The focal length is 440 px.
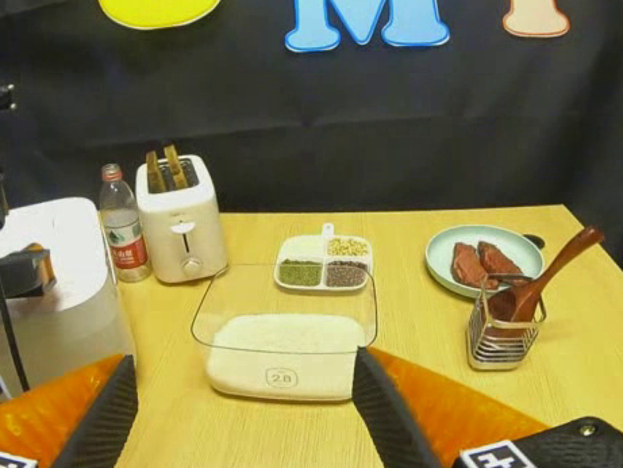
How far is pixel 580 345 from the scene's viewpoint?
485 millimetres

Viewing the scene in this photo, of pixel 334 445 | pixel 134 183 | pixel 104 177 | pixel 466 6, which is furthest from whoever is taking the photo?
pixel 134 183

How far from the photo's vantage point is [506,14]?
0.745 metres

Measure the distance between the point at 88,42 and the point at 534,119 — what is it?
99.1 cm

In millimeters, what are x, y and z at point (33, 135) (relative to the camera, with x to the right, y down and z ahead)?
(-642, -245, 827)

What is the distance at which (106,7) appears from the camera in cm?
68.9

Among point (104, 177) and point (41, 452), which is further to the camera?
point (104, 177)

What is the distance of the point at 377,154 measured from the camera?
3.004 feet

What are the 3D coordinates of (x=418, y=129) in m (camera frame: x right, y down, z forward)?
(0.235, -0.246, 0.885)

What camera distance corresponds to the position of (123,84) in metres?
0.796

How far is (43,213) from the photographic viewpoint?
550 millimetres

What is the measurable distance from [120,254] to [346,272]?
36.1 cm

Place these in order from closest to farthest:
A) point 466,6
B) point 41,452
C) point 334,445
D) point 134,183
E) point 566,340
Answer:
point 41,452 → point 334,445 → point 566,340 → point 466,6 → point 134,183

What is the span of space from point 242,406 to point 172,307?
0.769ft

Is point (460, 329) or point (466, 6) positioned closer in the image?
point (460, 329)

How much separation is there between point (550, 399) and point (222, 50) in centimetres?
86.7

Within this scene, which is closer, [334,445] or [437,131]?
[334,445]

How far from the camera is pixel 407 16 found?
0.762m

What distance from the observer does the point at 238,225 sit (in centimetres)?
86.5

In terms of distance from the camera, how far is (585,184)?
2.872 ft

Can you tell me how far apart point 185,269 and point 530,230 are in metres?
0.633

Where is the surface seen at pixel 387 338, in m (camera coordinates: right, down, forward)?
(0.102, 0.157, 0.551)

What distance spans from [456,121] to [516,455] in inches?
35.43
